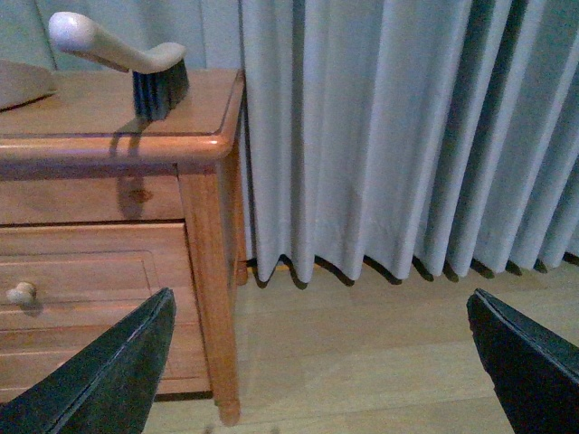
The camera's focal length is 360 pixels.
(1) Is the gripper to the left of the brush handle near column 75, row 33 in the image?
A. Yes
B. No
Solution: B
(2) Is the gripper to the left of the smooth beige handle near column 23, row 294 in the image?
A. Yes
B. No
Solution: B
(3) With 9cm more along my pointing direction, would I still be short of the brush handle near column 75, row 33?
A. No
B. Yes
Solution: B
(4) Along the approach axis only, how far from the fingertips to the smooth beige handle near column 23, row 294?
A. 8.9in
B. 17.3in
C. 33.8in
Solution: A
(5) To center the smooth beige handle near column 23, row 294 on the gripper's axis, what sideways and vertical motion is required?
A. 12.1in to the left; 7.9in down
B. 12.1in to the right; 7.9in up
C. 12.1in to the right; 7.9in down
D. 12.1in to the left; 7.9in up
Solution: A
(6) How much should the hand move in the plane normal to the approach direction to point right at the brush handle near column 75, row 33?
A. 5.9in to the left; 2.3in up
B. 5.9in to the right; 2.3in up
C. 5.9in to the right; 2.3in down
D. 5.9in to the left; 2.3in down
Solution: A
